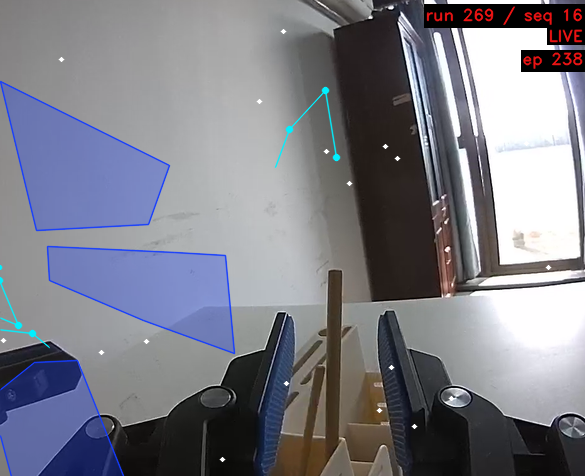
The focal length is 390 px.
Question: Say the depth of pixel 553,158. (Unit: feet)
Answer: ~8 ft

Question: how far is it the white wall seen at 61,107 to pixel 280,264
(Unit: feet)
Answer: ~3 ft

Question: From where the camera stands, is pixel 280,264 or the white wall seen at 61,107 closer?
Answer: the white wall seen at 61,107

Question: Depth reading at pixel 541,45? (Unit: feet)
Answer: ~8 ft

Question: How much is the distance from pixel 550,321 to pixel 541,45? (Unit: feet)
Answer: ~10 ft

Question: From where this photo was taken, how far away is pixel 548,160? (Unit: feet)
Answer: ~8 ft

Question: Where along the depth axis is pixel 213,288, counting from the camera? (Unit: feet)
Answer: ~4 ft

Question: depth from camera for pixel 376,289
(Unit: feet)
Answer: ~8 ft

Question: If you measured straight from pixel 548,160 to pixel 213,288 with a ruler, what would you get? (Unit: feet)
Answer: ~9 ft

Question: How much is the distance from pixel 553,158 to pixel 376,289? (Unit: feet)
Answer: ~6 ft

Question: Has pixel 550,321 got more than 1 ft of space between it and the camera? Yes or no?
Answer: yes

